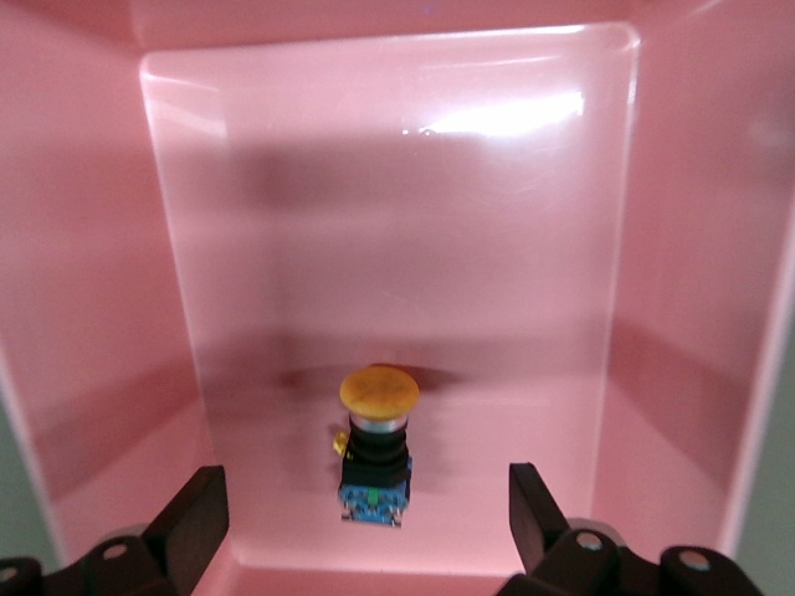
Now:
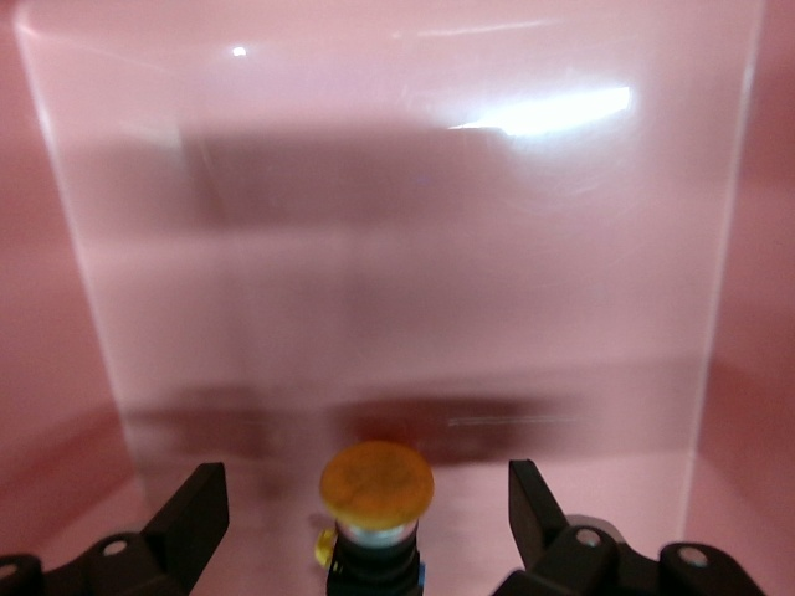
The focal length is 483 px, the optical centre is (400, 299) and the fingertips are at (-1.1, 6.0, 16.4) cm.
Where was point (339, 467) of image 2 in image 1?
[353, 380]
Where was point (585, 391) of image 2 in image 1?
[529, 335]
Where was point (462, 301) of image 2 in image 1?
[443, 267]
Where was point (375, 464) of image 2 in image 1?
[378, 378]
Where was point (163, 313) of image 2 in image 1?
[227, 273]
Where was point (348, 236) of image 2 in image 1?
[364, 217]
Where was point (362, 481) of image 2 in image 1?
[369, 388]
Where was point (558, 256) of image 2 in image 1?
[507, 236]
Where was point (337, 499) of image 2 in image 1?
[351, 398]
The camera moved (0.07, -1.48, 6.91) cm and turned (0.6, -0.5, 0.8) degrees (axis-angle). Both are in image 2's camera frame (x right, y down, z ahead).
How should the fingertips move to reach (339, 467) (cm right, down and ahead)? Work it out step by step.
Match in image 1: (353, 380)
Lens distortion: small
With the camera's turn undone = (353, 380) rotated by (-0.6, 0.5, -0.8) degrees = (358, 386)
Disparity in y = 386 − 467 = -81 px
Pixels from centre = 386 − 299 = 87 px
Depth = (focal length × move down − pixels from centre × move ahead) ÷ disparity = (483 × (-1.48) − 87 × 6.91) ÷ (-81) = (-714.84 − 601.17) ÷ (-81) = -1316.01 ÷ (-81) = 16.2 cm
Right of the camera = (x − centre x) × depth ÷ focal length = (339 − 400) × 16.2 ÷ 483 = -2.0 cm
Down from the camera = (y − centre y) × depth ÷ focal length = (467 − 299) × 16.2 ÷ 483 = 5.6 cm
Offset = (right, down, depth) − fingertips = (-2.0, 5.6, 16.2) − (-1.1, 6.0, 16.4) = (-0.9, -0.4, -0.2) cm
Between the fingers? yes
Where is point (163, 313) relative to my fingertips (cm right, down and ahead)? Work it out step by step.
Match in image 1: (227, 273)
Lens distortion: small
With the camera's turn undone = (227, 273) rotated by (-0.6, 0.5, -0.8) degrees = (232, 281)
Disparity in x = 232 − 163 = 69 px
Pixels from centre = 232 − 400 = -168 px
Depth = (focal length × move right − pixels from centre × move ahead) ÷ disparity = (483 × 0.07 − (-168) × 6.91) ÷ 69 = (33.81 − (-1160.88)) ÷ 69 = 1194.69 ÷ 69 = 17.3 cm
Right of the camera = (x − centre x) × depth ÷ focal length = (163 − 400) × 17.3 ÷ 483 = -8.5 cm
Down from the camera = (y − centre y) × depth ÷ focal length = (313 − 299) × 17.3 ÷ 483 = 0.5 cm
Offset = (right, down, depth) − fingertips = (-8.5, 0.5, 17.3) − (-1.1, 6.0, 16.4) = (-7.4, -5.5, 0.9) cm
Between the fingers? no
